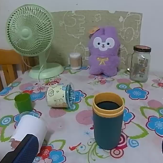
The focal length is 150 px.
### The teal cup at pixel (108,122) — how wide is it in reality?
5.5 centimetres

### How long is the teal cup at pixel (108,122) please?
12.2 centimetres

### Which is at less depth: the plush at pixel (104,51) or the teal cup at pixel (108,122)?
the teal cup

